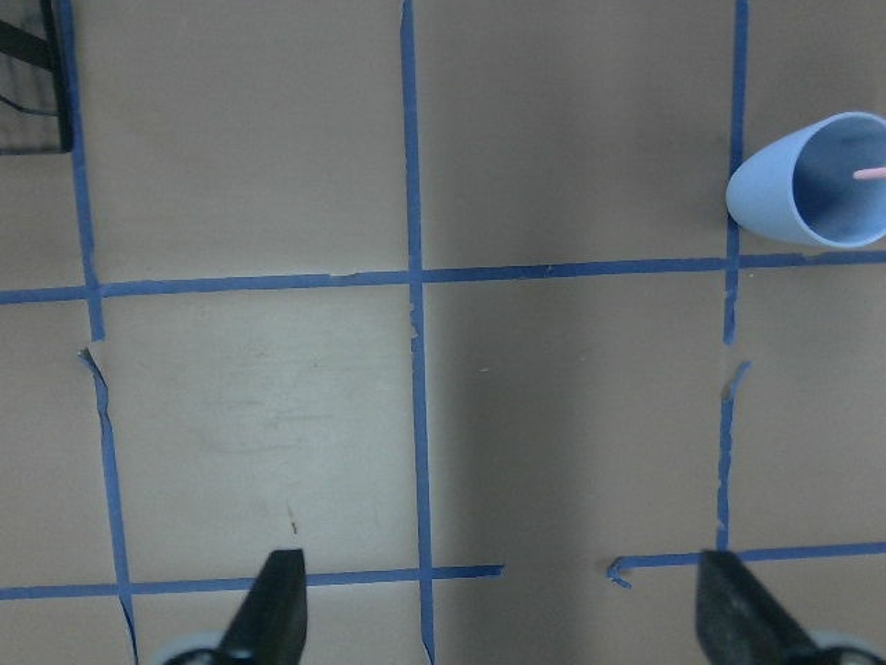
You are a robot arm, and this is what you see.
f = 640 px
the cup at [795, 214] separation from fingertips:
31.6 centimeters
